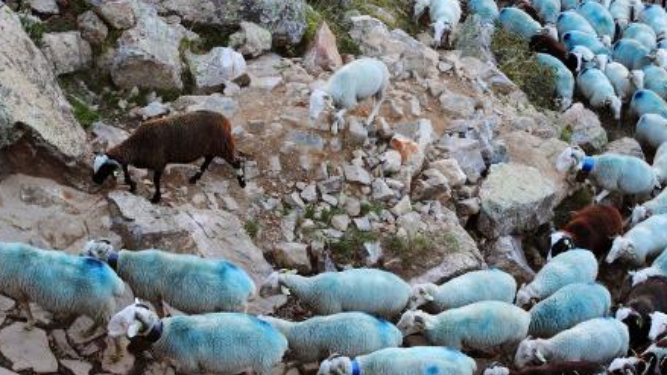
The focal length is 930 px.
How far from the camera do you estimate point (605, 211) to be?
32.4 ft

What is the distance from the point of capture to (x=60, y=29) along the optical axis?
9.02m

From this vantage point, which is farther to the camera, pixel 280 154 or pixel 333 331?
pixel 280 154

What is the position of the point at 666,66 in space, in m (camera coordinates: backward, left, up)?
(-13.41, -4.79, 1.75)

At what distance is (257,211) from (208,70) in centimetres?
187

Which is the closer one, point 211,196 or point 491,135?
point 211,196

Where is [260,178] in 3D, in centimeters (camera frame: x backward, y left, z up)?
(-859, 67, 8)

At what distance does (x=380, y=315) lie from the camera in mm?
7798

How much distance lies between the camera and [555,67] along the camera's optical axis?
12615 millimetres

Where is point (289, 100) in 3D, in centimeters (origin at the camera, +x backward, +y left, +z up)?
(-946, 45, 88)

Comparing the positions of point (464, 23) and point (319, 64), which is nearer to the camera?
point (319, 64)

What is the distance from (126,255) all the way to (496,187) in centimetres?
405

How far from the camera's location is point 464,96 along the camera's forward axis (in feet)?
35.1

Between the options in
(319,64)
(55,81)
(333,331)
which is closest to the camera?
(333,331)

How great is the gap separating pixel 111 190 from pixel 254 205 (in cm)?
126

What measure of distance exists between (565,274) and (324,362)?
2.96 metres

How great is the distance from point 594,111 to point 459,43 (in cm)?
209

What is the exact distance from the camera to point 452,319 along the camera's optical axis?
7752 mm

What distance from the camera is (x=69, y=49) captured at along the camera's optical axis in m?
8.85

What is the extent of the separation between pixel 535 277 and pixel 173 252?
3550 mm

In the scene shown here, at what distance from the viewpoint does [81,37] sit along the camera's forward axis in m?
9.04

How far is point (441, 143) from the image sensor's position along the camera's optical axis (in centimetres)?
980

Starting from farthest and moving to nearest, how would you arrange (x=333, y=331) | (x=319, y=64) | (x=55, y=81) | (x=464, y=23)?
(x=464, y=23), (x=319, y=64), (x=55, y=81), (x=333, y=331)
